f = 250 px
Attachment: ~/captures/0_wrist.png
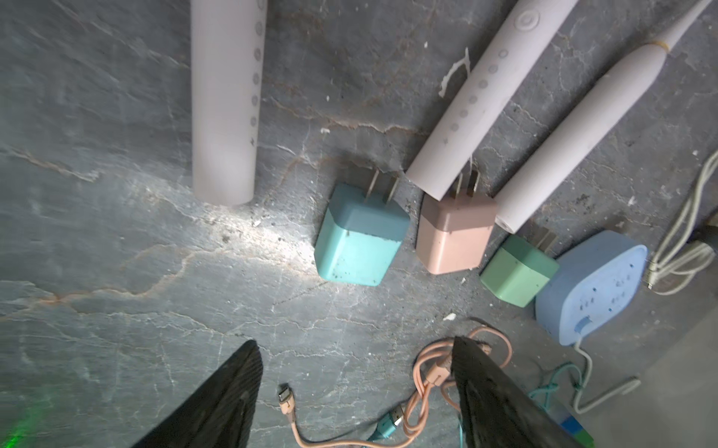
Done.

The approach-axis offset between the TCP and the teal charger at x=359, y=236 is 4.8 cm.
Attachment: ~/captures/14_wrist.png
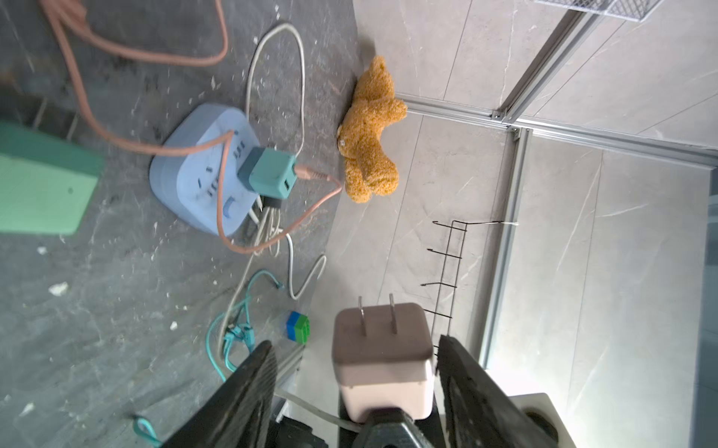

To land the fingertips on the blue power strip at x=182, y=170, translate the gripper 13.1 cm to the left, 3.1 cm up and 11.9 cm forward.
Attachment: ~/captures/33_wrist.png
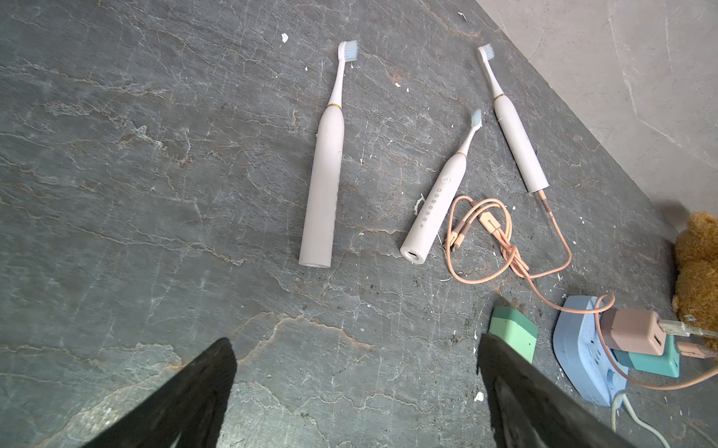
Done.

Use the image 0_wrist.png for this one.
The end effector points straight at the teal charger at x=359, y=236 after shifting 0.0 cm to the right and 2.0 cm up.
